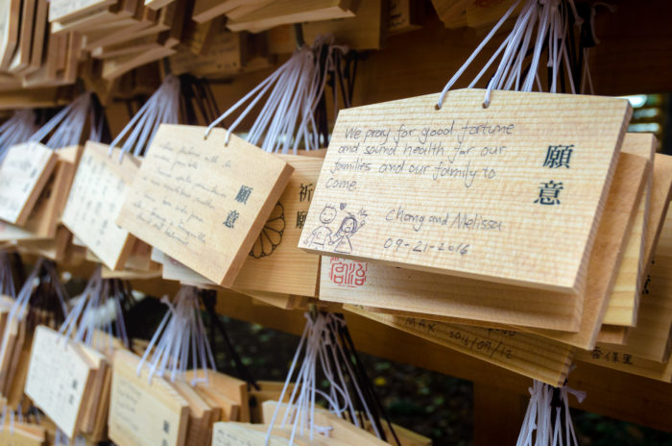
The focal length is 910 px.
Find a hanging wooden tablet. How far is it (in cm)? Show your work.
Location: (469, 185)
Opposite edges: (314, 196), (611, 176)
Span in pixels = √((611 - 314)² + (196 - 176)²) = 298 px
Physical span ≈ 12.8 cm
Depth = focal length × physical span / span in pixels = 910 × 12.8 / 298 = 39.1 cm
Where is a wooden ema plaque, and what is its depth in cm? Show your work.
Location: (492, 295)
Opposite edges: (320, 298), (619, 252)
Span in pixels = √((619 - 320)² + (298 - 252)²) = 303 px
Physical span ≈ 13.4 cm
Depth = focal length × physical span / span in pixels = 910 × 13.4 / 303 = 40.2 cm
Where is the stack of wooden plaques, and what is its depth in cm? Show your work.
Location: (69, 384)
Opposite edges: (39, 326), (99, 440)
Span in pixels = √((99 - 39)² + (440 - 326)²) = 129 px
Physical span ≈ 10.6 cm
Depth = focal length × physical span / span in pixels = 910 × 10.6 / 129 = 74.8 cm
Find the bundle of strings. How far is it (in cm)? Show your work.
Location: (292, 100)
Opposite edges: (252, 142), (342, 46)
Span in pixels = √((342 - 252)² + (142 - 46)²) = 132 px
Physical span ≈ 8.5 cm
Depth = focal length × physical span / span in pixels = 910 × 8.5 / 132 = 58.6 cm
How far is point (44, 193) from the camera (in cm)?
74.5
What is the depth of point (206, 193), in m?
0.521
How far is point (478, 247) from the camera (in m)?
0.379
